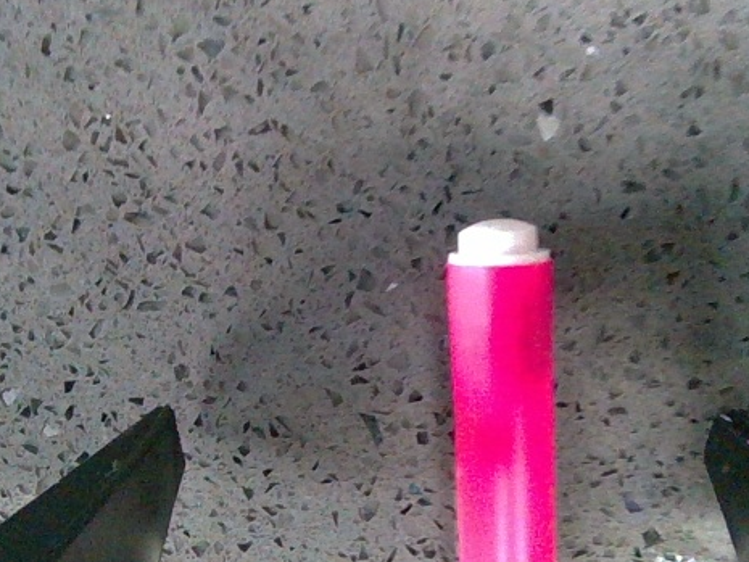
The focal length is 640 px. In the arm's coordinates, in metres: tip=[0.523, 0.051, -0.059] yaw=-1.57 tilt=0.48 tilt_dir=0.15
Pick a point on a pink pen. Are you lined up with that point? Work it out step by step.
Pink pen: pixel (503, 437)
Where the gripper would land: (429, 421)
Error right in the picture ~ 0.010 m
Error up in the picture ~ 0.001 m
Picture right, in the arm's axes = (cos(yaw), sin(yaw)) = (cos(-1.57), sin(-1.57)) = (0.001, -1.000)
Picture up, in the arm's axes = (-sin(yaw), cos(yaw)) = (1.000, 0.001)
Move = error right * picture right + error up * picture up = 0.010 * (0.001, -1.000) + 0.001 * (1.000, 0.001) = (0.001, -0.010) m
New position = tip + move = (0.523, 0.051) + (0.001, -0.010) = (0.524, 0.041) m
Distance to move = sqrt(0.001**2 + (-0.010)**2) = 0.010 m
Lined up (within 0.02 m)? 0.010 < 0.02, so yes
